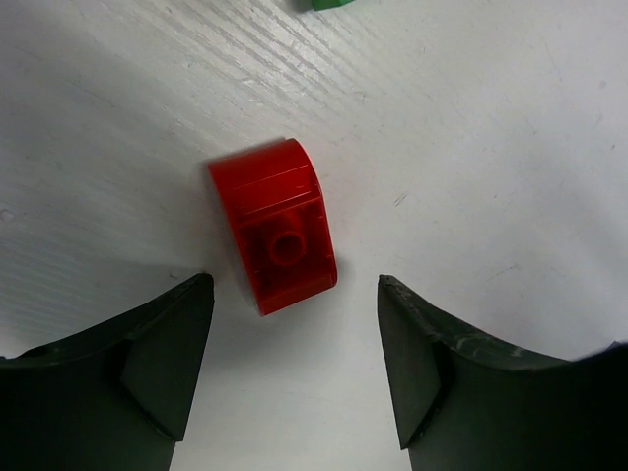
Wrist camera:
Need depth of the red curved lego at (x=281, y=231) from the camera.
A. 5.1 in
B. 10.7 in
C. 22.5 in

A

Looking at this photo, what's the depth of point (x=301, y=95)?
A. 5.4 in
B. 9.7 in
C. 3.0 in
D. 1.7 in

A

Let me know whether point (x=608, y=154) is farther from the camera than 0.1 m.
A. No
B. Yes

B

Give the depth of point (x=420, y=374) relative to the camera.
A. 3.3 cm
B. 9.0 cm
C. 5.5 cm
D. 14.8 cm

B

